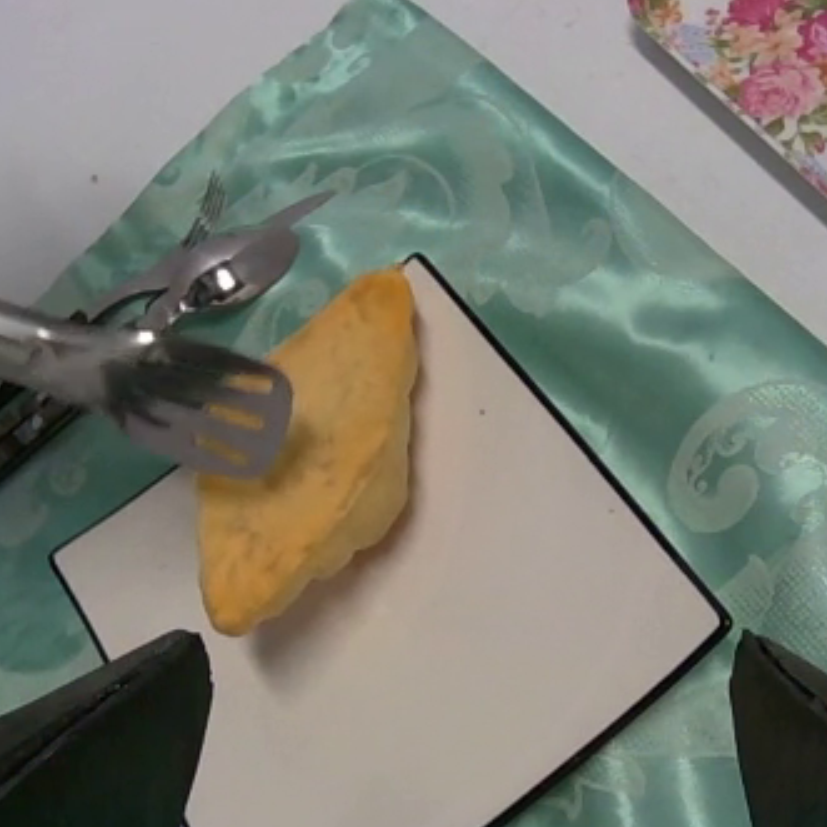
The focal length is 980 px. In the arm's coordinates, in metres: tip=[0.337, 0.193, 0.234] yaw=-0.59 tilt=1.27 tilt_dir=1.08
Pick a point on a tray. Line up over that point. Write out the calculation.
Tray: at (795, 28)
Where the gripper would land: (668, 807)
Offset right in the image ≈ 0.072 m
Offset up in the image ≈ 0.325 m
Image right, in the arm's axes = (cos(yaw), sin(yaw)) = (cos(-0.59), sin(-0.59)) = (0.831, -0.556)
Image up, in the arm's axes = (-sin(yaw), cos(yaw)) = (0.556, 0.831)
Move = offset right × image right + offset up × image up = 0.072 × (0.831, -0.556) + 0.325 × (0.556, 0.831) = (0.241, 0.230) m
New position = tip + move = (0.337, 0.193) + (0.241, 0.230) = (0.578, 0.423) m
Length of the move = √(0.241² + 0.230²) = 0.333 m
Lined up already (within 0.02 m)? 0.333 ≥ 0.02, so no
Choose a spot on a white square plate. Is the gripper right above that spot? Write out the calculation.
White square plate: at (440, 678)
Where the gripper would land: (668, 807)
Offset right in the image ≈ -0.082 m
Offset up in the image ≈ 0.049 m
Image right, in the arm's axes = (cos(yaw), sin(yaw)) = (cos(-0.59), sin(-0.59)) = (0.831, -0.556)
Image up, in the arm's axes = (-sin(yaw), cos(yaw)) = (0.556, 0.831)
Move = offset right × image right + offset up × image up = -0.082 × (0.831, -0.556) + 0.049 × (0.556, 0.831) = (-0.041, 0.086) m
New position = tip + move = (0.337, 0.193) + (-0.041, 0.086) = (0.296, 0.279) m
Length of the move = √((-0.041)² + 0.086²) = 0.095 m
Lined up (within 0.02 m)? 0.095 ≥ 0.02, so no
